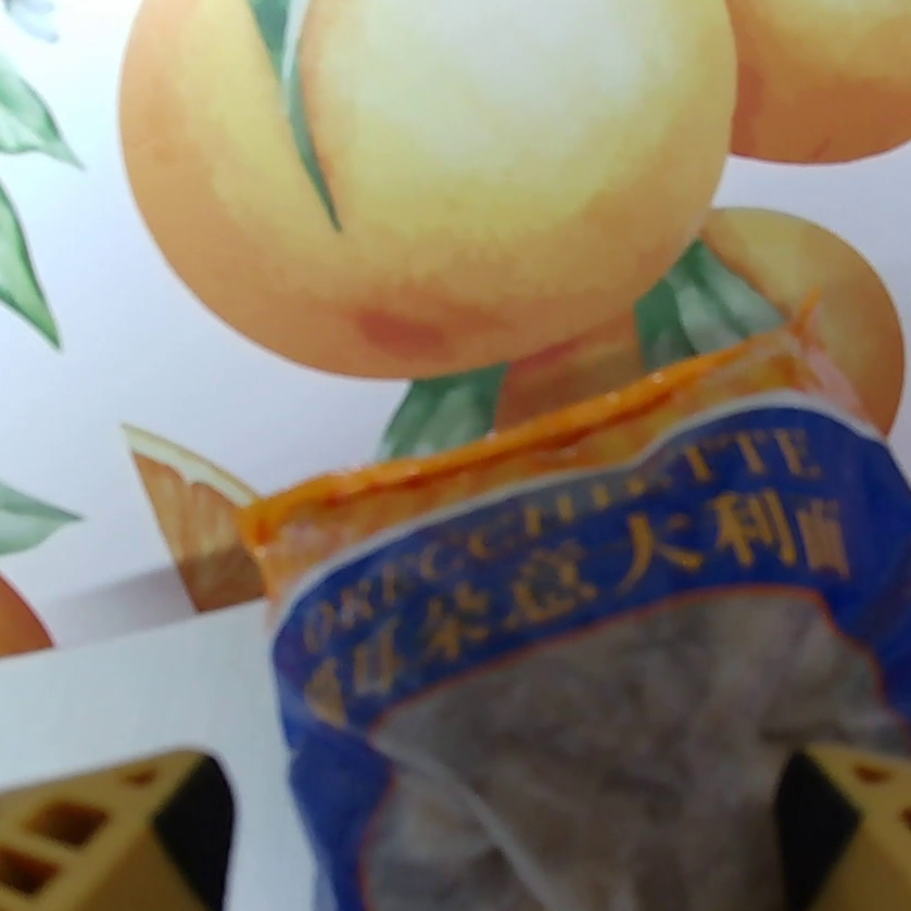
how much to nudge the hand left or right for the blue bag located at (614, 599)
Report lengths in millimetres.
right 17 millimetres
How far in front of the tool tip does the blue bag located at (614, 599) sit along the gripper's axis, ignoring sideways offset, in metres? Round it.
0.04 metres
